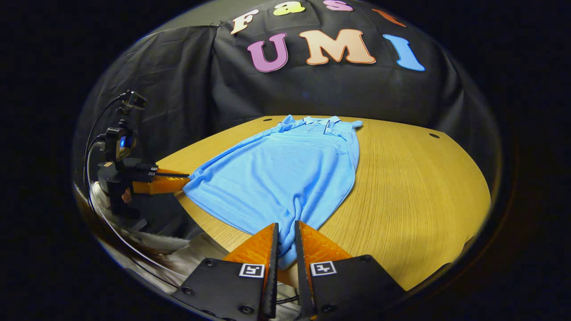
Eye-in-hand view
Which is the more faraway one, point [394, 190] or point [230, 73]? Reply in plain English. Of the pair point [394, 190] and point [230, 73], the one farther out is point [230, 73].
Taking depth into account, what's the distance between point [226, 210] and point [230, 73]? Reply in plain English. The segment joining point [226, 210] and point [230, 73] has a length of 1.022 meters.
Depth to point [226, 210], please. Reply in plain English. The camera's distance to point [226, 210] comes out to 0.190 meters.
